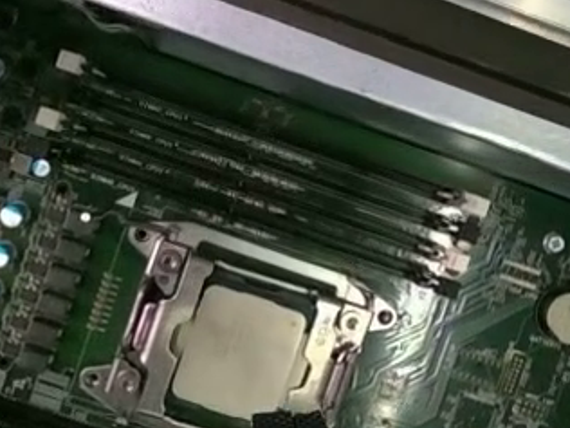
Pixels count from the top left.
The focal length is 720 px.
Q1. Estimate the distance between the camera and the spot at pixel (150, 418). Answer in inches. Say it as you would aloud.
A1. Ten inches

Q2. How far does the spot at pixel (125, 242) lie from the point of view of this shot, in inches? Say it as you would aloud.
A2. Ten inches

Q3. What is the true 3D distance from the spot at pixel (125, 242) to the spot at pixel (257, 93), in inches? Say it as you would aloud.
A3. Three inches

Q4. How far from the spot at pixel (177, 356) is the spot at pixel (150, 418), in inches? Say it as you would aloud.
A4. One inch

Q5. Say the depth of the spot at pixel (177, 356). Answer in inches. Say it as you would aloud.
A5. Ten inches

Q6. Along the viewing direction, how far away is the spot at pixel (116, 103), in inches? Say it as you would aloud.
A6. Ten inches

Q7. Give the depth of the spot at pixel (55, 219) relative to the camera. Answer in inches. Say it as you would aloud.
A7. Ten inches

